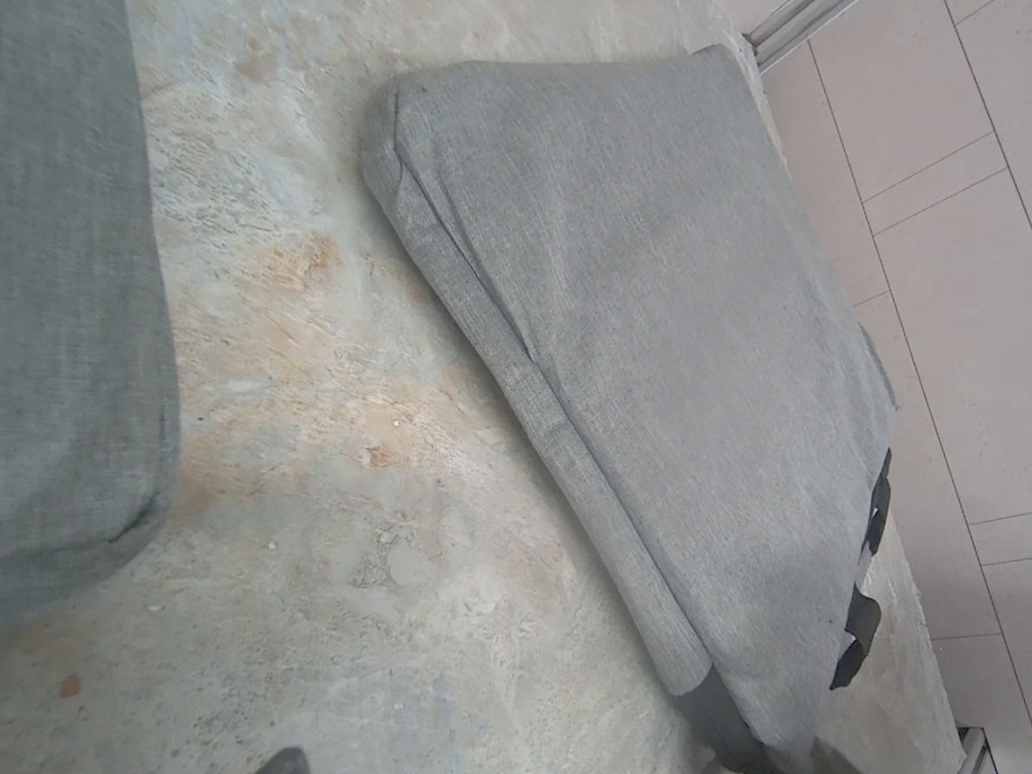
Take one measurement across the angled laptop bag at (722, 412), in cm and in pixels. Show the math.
True span ~ 33.4 cm
Endpoints: (516, 63), (865, 653)
Span in pixels = sqrt((865 - 516)**2 + (653 - 63)**2) = 685 px
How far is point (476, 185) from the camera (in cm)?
21.0
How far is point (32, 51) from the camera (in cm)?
11.2
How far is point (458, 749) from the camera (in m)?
0.17
